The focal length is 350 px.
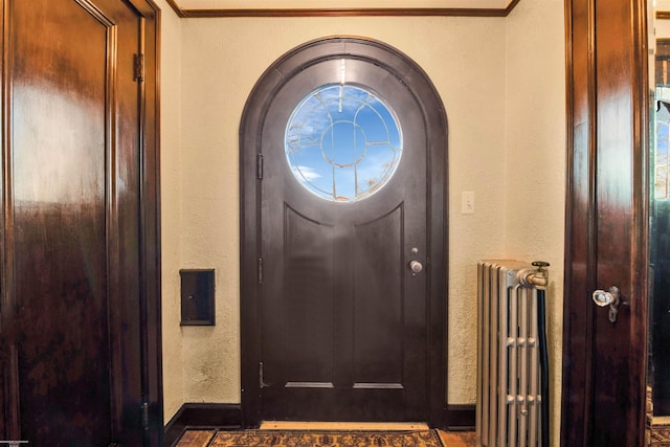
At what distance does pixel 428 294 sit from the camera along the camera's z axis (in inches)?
75.4

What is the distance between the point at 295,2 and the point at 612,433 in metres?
2.30

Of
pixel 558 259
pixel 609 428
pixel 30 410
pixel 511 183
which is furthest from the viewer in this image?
pixel 511 183

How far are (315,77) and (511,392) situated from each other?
5.88ft

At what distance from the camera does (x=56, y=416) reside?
1.13 metres

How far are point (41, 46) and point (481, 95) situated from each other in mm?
1887

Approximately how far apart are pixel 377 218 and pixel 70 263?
4.45 feet

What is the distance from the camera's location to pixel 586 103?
1297 millimetres

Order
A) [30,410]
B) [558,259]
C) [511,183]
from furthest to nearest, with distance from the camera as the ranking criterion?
1. [511,183]
2. [558,259]
3. [30,410]

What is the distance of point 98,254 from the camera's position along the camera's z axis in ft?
4.37

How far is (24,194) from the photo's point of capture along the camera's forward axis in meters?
1.01

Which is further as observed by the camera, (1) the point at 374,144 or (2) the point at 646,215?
(1) the point at 374,144

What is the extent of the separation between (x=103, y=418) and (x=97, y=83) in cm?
129

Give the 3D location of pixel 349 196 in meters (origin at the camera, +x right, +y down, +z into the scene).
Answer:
(0.08, -0.15, 1.92)

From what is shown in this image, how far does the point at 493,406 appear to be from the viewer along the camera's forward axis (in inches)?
62.8

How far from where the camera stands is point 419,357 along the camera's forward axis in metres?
1.94

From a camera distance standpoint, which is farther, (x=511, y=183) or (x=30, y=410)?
(x=511, y=183)

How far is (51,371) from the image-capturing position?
1112 millimetres

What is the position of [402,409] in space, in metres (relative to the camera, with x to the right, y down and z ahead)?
(0.38, 1.04, 1.95)

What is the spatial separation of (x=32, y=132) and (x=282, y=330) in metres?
1.39

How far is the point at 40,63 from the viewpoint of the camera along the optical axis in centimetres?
107

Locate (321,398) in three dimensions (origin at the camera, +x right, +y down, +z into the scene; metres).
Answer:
(-0.07, 0.98, 1.96)

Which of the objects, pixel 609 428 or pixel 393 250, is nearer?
pixel 609 428
